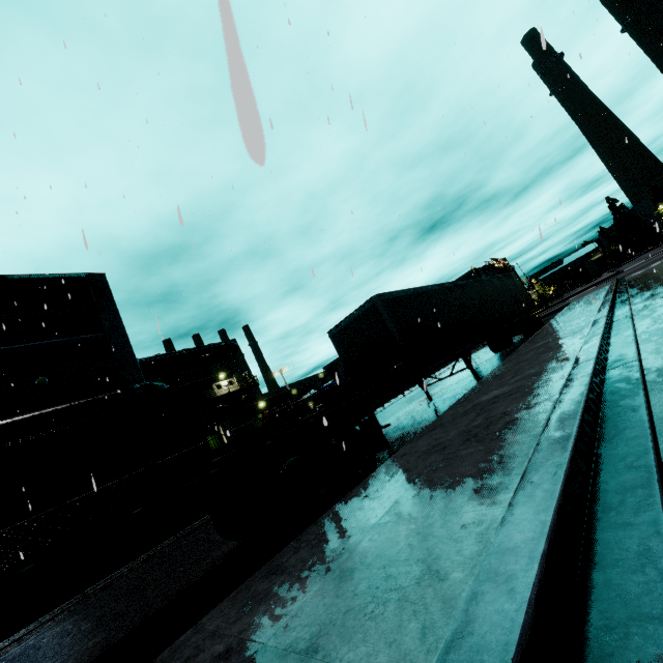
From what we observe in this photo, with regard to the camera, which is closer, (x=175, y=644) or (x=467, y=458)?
(x=175, y=644)

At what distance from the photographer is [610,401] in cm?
358

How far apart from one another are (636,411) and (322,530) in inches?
128

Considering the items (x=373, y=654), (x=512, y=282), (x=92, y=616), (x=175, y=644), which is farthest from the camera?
(x=512, y=282)

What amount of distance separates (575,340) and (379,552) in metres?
7.07

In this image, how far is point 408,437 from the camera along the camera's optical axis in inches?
342

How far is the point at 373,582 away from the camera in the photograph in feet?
6.96

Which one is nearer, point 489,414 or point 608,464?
point 608,464

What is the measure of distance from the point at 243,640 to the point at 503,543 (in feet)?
6.01

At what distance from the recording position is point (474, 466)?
315 centimetres

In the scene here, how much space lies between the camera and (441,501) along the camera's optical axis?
2.77 meters

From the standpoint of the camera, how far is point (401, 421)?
40.7 feet

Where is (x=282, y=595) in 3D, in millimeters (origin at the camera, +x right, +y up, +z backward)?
(-383, -2054, -2582)

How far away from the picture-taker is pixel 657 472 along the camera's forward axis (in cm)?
212

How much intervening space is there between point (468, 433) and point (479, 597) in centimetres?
304

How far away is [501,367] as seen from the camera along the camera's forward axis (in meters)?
9.02

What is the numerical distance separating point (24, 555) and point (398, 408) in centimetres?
1437

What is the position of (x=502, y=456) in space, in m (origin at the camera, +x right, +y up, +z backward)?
(1.58, -1.15, -3.05)

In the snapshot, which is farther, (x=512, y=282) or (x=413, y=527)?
(x=512, y=282)

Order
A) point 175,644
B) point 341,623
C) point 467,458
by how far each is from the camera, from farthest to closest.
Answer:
point 467,458 → point 175,644 → point 341,623

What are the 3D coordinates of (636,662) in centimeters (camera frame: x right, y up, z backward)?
(109, -118, -119)

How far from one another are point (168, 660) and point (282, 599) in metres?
0.95

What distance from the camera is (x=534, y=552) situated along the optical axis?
1629 mm
